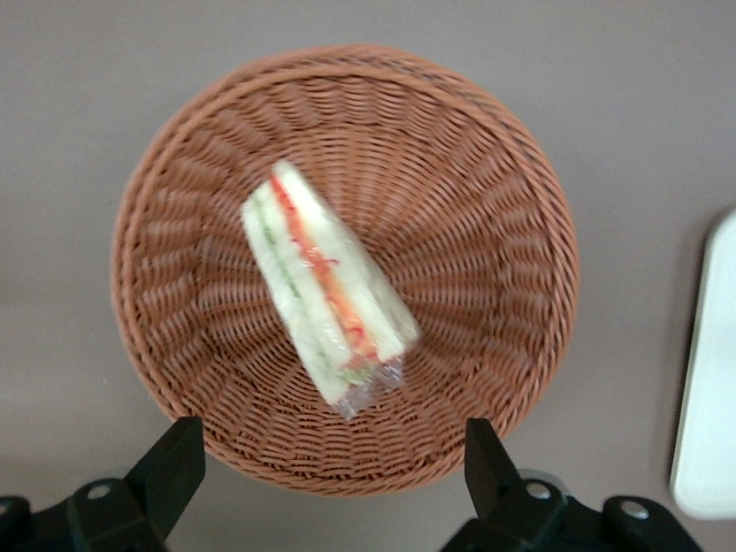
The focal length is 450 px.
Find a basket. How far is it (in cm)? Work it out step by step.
Position in the image: (483, 230)
Edge pixels: (155, 399), (533, 140)
Size in pixels = sqrt((533 - 155)^2 + (399 - 140)^2) = 458 px
True size ≈ 29.0 cm
Depth = focal length * true size / size in pixels = 450 * 29.0 / 458 = 28.5 cm
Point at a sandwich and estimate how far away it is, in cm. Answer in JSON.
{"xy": [328, 299], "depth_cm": 23.0}
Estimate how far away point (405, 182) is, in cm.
30.4
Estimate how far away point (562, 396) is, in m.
0.363
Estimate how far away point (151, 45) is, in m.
0.293
